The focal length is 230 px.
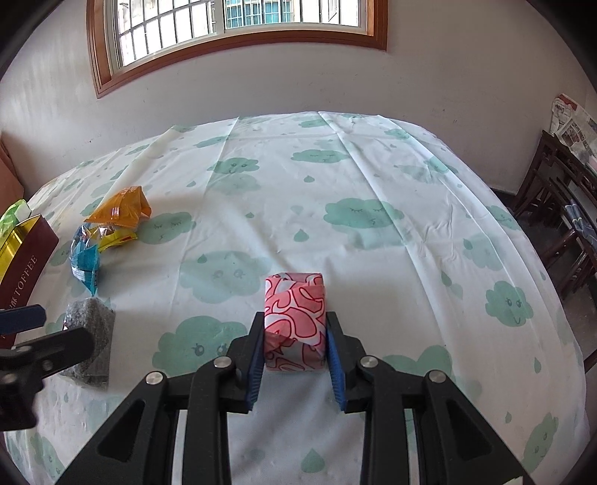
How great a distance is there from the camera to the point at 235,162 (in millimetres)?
266

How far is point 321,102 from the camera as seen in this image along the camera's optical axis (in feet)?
2.940

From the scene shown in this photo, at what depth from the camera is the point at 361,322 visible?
128mm

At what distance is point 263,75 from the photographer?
2.585ft

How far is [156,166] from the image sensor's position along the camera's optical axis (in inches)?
11.32

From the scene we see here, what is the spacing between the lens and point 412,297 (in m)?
0.137

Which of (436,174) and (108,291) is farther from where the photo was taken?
(436,174)

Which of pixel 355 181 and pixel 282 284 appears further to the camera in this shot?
pixel 355 181

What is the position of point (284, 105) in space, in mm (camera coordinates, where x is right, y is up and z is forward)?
(-46, 718, 907)

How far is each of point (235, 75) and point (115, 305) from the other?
1090 millimetres

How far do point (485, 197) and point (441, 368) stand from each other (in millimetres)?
249

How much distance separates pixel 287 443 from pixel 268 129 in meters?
0.408

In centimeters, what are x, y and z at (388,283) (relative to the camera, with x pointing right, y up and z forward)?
(6.4, -1.7, 14.5)

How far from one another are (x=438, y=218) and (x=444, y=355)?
13.5 centimetres

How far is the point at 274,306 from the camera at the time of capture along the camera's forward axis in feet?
0.356

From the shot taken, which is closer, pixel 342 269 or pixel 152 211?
pixel 342 269

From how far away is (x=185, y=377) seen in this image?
0.230 ft
